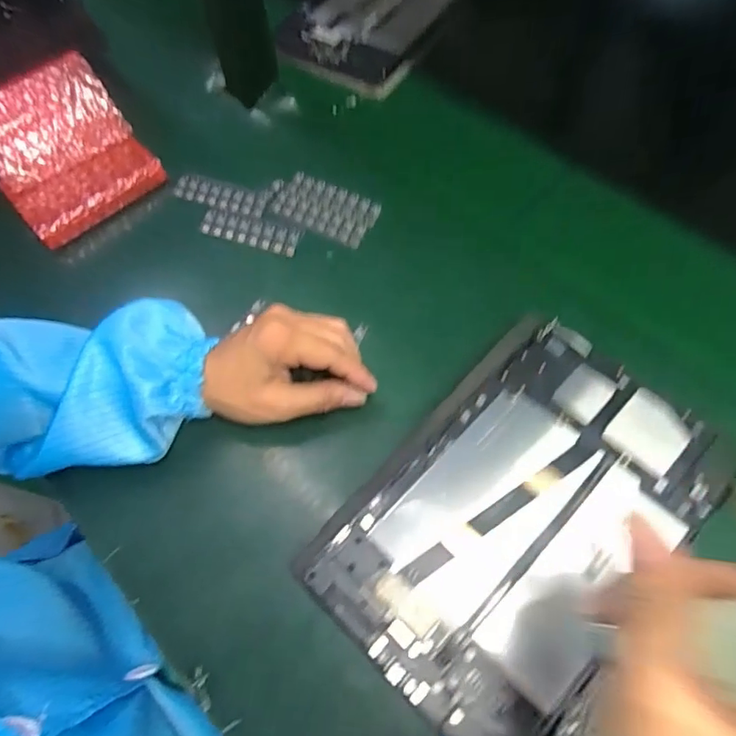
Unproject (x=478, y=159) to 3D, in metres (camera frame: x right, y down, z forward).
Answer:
(0.104, -0.195, 0.503)

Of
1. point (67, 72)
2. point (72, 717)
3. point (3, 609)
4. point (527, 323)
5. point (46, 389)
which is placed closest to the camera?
point (72, 717)

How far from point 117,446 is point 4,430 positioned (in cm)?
8.0

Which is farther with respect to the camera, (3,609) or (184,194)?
(184,194)

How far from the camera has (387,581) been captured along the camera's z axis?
0.290m

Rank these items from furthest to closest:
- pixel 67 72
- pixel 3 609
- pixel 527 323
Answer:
1. pixel 67 72
2. pixel 527 323
3. pixel 3 609

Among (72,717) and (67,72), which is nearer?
(72,717)

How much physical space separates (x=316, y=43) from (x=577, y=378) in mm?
461

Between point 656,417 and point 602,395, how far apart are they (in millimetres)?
35

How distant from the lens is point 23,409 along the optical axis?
34.1 cm

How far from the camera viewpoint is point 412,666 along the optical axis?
26.7cm

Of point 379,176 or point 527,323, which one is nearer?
point 527,323

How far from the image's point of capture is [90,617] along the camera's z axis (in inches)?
13.79

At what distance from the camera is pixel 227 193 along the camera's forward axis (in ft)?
1.570

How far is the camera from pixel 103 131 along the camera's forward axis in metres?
0.485

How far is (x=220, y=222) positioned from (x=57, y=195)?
153 millimetres

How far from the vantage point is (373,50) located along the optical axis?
557 millimetres

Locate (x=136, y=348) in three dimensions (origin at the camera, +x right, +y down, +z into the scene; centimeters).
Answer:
(-14.6, -1.1, 32.3)

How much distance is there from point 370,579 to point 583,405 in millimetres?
173

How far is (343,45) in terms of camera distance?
563mm

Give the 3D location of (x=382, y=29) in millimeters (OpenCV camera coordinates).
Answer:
(15, -361, 575)

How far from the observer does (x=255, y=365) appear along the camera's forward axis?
1.076 ft

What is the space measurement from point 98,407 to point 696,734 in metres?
0.336
